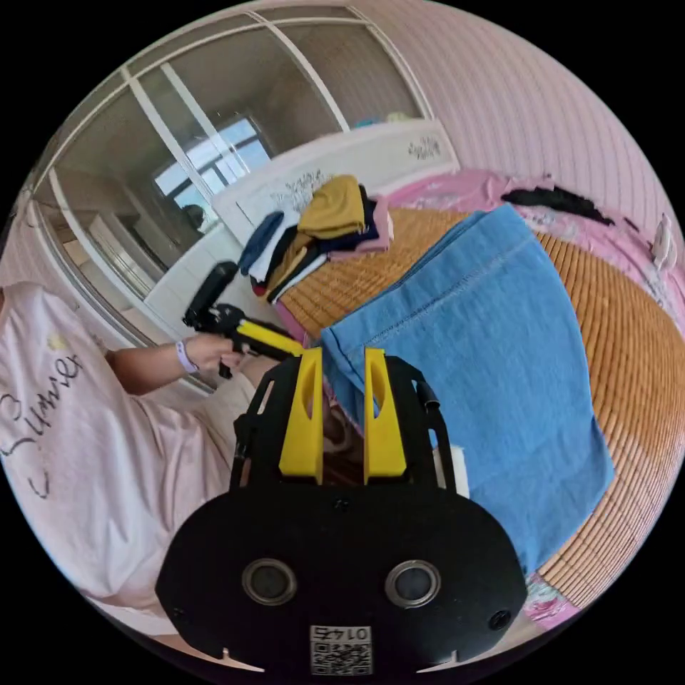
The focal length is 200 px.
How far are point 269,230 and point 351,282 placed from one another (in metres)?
0.354

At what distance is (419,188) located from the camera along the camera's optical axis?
1.051m

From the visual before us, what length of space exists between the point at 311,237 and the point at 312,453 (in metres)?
0.753

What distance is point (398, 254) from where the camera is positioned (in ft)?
2.013

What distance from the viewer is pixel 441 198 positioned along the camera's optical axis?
840 millimetres

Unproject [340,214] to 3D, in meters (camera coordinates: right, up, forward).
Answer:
(-0.014, 0.458, 0.592)

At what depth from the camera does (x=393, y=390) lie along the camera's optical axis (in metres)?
0.085

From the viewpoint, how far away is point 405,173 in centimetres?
103.8

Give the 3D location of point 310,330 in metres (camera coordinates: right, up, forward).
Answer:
(-0.094, 0.052, 0.547)

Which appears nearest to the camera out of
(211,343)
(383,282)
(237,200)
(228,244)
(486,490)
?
(486,490)

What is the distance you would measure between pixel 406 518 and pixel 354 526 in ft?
0.045

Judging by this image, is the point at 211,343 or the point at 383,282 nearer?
the point at 211,343

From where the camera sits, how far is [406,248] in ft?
2.031

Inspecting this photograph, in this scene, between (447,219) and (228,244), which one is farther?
(228,244)

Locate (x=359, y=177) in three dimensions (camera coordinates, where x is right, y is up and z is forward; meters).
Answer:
(0.092, 1.035, 0.943)

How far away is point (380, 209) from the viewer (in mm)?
684

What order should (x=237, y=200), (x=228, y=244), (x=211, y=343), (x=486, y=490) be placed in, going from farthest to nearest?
1. (x=228, y=244)
2. (x=237, y=200)
3. (x=211, y=343)
4. (x=486, y=490)

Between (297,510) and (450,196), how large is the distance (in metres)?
1.315

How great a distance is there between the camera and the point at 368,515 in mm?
42

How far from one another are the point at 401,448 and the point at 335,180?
0.893 metres

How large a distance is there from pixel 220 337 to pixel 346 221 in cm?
54.9

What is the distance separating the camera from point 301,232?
2.104 ft
